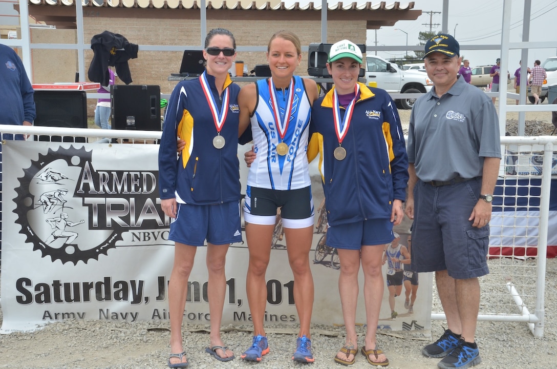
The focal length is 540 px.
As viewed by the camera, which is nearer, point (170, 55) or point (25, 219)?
point (25, 219)

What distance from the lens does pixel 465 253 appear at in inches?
131

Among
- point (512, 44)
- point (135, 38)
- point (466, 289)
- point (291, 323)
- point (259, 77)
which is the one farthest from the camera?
point (135, 38)

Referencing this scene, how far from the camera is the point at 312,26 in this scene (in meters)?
18.5

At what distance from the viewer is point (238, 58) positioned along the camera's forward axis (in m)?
19.2

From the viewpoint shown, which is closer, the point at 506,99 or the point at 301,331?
the point at 301,331

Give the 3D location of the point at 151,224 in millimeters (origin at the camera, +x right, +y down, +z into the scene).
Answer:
(-943, 298, 3994)

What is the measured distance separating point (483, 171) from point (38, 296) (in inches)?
127

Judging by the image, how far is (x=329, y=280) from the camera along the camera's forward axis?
4.03 meters

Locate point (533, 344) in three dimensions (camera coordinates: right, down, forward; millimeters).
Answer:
(1837, 1148, 3881)

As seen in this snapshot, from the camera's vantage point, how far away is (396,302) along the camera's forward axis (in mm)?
4000

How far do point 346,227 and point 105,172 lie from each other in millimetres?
1814

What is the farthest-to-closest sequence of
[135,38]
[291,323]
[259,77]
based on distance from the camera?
[135,38] > [259,77] > [291,323]

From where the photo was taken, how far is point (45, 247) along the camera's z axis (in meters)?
3.96

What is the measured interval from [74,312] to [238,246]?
4.33ft

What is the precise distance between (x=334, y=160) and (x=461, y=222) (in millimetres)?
870

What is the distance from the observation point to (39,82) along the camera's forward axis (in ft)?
63.7

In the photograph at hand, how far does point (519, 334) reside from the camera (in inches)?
159

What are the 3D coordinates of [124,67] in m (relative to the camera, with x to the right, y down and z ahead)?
(-2.61, -1.98, 9.14)

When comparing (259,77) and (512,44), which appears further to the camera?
(259,77)

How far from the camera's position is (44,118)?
5562 millimetres

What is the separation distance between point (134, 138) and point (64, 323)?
4.82 ft

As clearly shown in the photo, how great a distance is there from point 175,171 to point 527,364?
2615 mm
